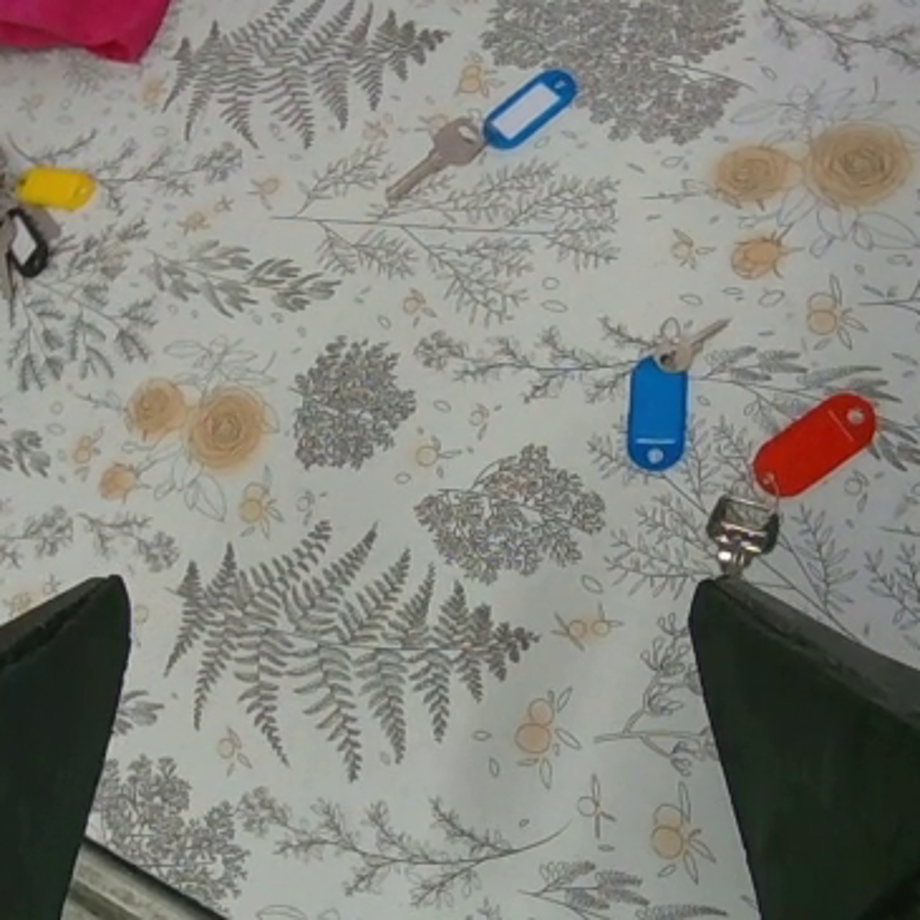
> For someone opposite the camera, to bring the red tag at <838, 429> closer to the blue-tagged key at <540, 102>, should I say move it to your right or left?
right
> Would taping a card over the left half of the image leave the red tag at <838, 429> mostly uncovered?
yes
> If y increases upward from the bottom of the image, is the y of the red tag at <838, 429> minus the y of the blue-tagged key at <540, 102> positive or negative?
negative
